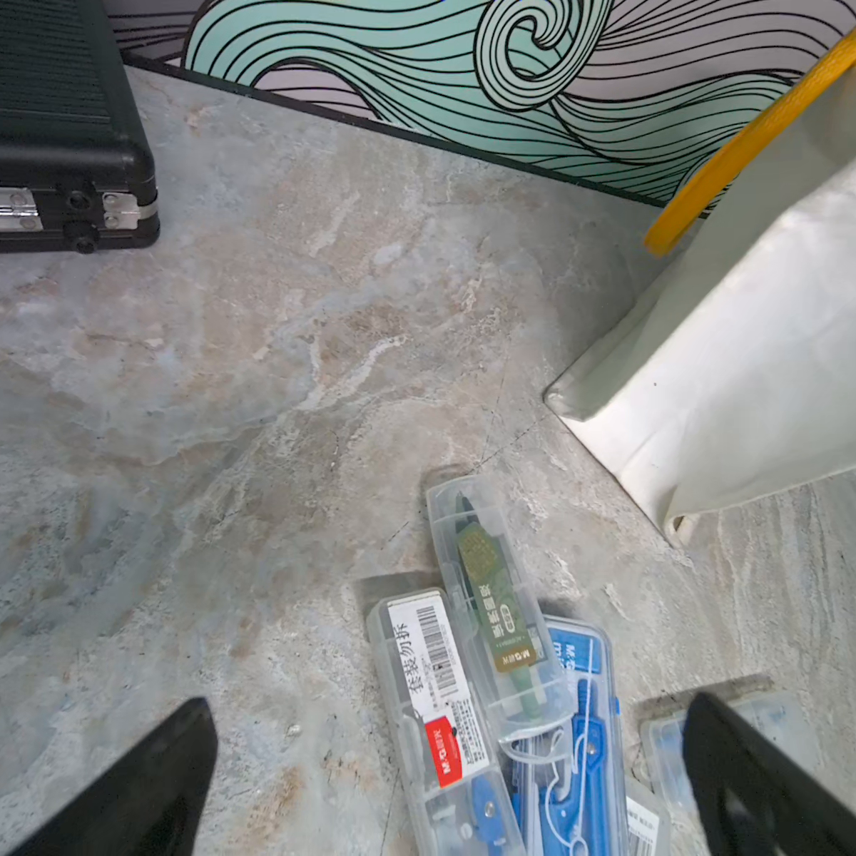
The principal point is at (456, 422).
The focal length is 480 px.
Q1. Assuming the axes x right, y down, z forward, what is the location of the barcode label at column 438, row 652 in cm relative to the camera?
A1. (-0.6, 10.0, 23.8)

